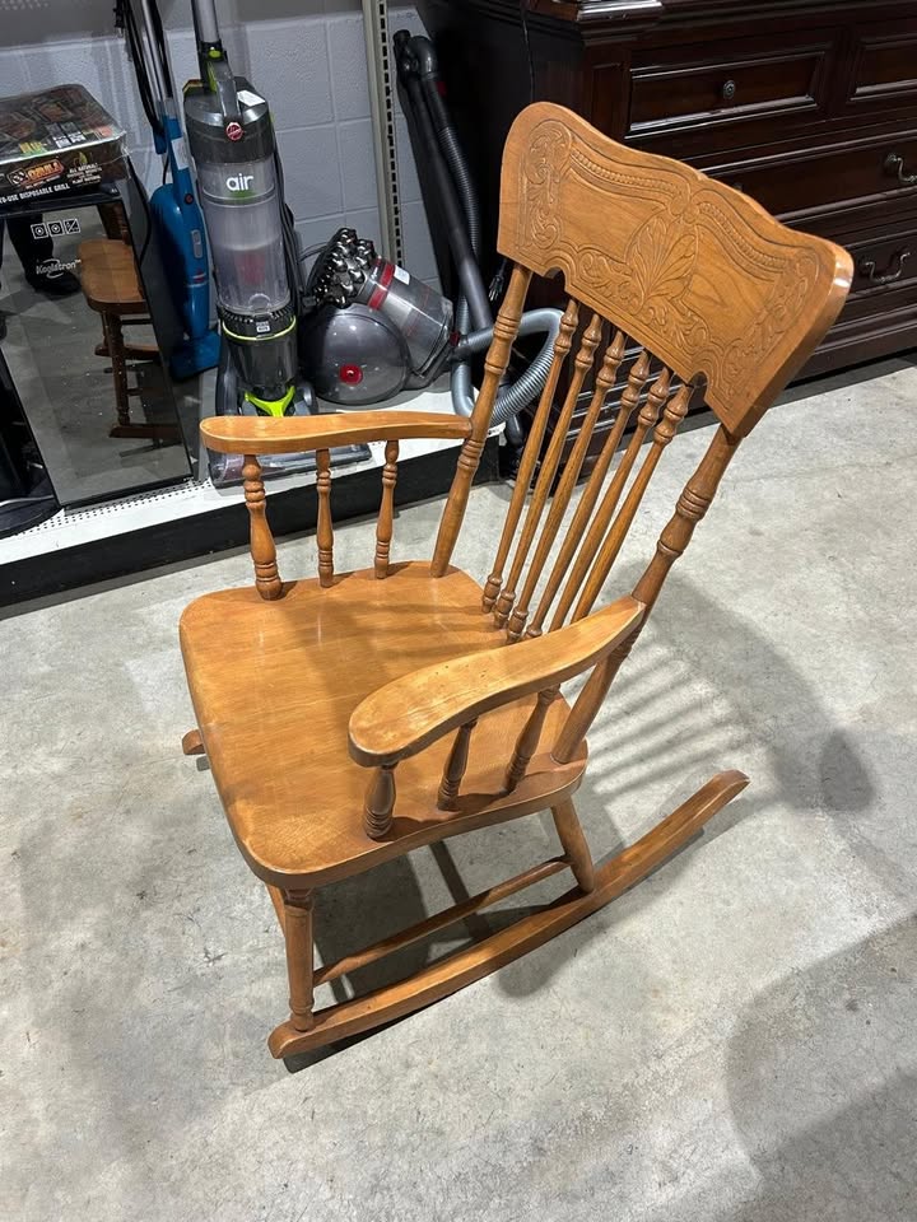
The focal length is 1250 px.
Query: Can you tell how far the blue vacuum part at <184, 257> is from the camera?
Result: The blue vacuum part at <184, 257> sits about 2.3 m away.
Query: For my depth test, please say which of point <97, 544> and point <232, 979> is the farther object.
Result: The farther one is point <97, 544>.
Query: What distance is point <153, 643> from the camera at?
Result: Maybe 2.1 m.
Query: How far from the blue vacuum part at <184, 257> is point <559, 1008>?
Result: That's roughly 1.5 m.
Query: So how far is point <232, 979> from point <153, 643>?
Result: ~0.6 m
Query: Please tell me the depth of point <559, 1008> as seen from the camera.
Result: 1.6 m.
